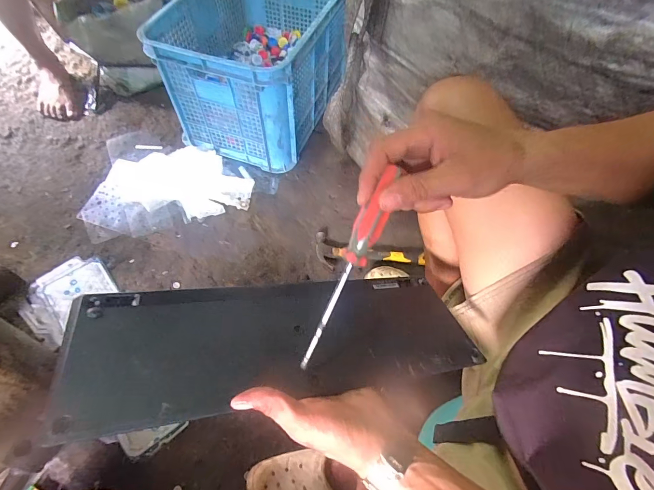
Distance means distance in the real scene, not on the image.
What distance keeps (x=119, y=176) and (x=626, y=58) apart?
1.013 metres

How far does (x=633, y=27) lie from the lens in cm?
39.7

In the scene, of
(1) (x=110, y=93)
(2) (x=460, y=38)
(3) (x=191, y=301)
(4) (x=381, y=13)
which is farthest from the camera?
(1) (x=110, y=93)

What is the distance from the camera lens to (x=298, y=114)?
0.915 meters

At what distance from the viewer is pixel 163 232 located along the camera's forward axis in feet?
2.844

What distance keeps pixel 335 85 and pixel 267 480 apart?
3.355ft

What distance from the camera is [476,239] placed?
46.4 cm

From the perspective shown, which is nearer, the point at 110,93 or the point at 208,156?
the point at 208,156

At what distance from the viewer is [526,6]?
1.442 ft

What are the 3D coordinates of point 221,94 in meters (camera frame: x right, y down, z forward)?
(-0.241, -0.343, 0.819)

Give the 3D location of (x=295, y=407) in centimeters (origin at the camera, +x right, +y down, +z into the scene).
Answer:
(-2.6, 13.4, 28.7)

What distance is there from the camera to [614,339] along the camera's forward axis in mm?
279

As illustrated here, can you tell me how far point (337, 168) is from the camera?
3.259ft

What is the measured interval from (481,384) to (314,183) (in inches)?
26.32

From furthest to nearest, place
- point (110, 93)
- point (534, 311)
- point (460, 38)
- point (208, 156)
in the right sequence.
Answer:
point (110, 93), point (208, 156), point (460, 38), point (534, 311)

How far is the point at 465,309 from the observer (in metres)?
0.504

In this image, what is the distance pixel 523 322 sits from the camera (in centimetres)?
44.1

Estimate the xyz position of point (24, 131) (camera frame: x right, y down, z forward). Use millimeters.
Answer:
(-839, -314, 981)

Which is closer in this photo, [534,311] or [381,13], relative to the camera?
[534,311]

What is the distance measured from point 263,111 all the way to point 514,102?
0.517 meters

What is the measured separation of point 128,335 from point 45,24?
1355 mm

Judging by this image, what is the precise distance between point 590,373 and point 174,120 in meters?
1.120

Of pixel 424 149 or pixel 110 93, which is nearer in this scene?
pixel 424 149
